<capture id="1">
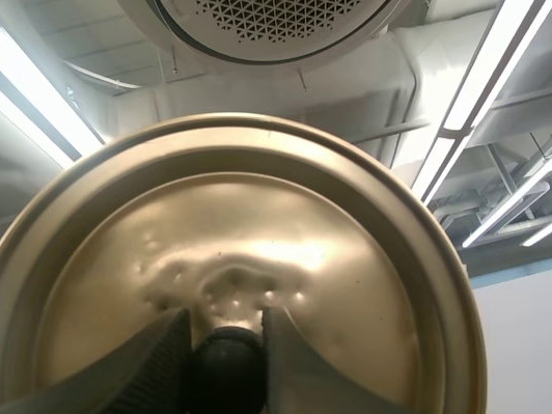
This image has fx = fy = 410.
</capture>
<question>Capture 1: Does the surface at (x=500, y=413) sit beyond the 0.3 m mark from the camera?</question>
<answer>Yep</answer>
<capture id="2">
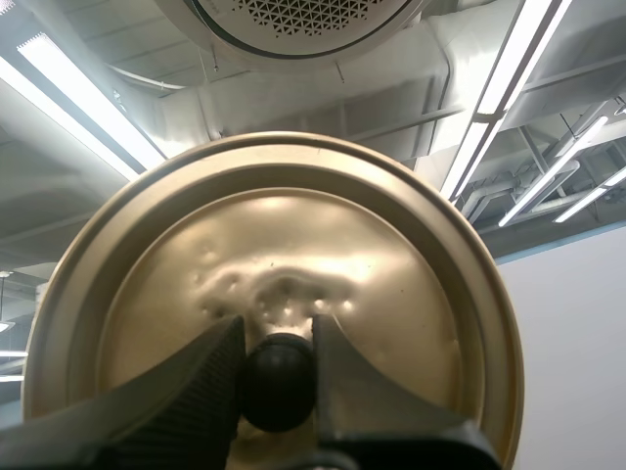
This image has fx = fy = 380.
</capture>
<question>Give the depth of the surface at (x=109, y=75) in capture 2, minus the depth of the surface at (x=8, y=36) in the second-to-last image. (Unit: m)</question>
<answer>0.80 m</answer>
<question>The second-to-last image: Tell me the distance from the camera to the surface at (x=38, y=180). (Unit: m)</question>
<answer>About 2.28 m</answer>
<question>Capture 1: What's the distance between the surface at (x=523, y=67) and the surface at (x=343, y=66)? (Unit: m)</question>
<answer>About 0.91 m</answer>
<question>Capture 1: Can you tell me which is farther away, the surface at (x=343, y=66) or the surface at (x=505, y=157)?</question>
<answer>The surface at (x=505, y=157)</answer>
